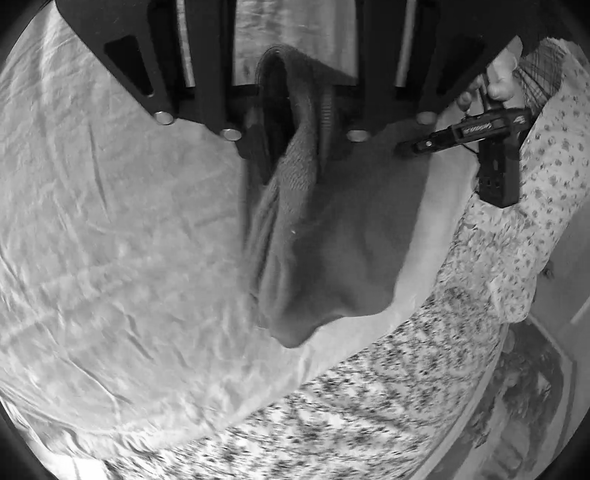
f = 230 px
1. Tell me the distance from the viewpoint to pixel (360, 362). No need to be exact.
45 cm
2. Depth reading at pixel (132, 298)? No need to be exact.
14 cm
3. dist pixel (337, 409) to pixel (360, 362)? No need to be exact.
13 cm
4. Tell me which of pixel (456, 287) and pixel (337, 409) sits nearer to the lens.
Pixel (337, 409)
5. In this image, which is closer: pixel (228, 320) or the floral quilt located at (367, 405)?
Pixel (228, 320)
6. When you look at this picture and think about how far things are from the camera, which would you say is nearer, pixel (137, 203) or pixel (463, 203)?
Pixel (137, 203)
